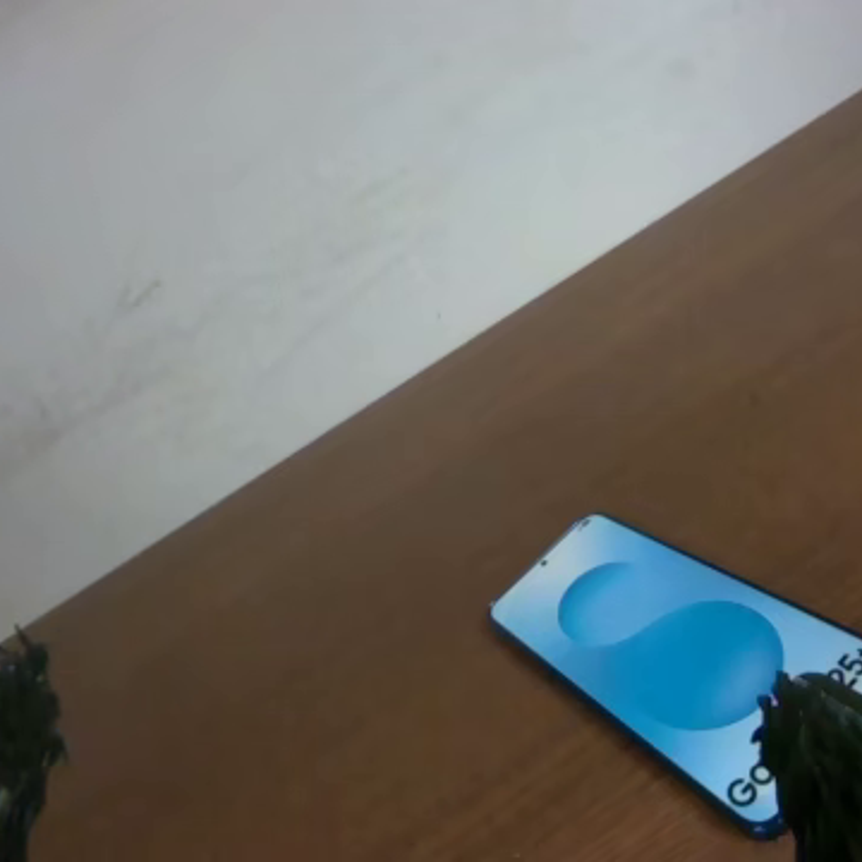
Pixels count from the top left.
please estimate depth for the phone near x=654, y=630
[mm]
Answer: It's 303 millimeters away.
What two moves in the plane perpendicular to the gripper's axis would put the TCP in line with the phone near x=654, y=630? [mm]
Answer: You'd move 90 millimeters to the right and 131 millimeters down.
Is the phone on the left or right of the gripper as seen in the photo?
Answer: Right, I think.
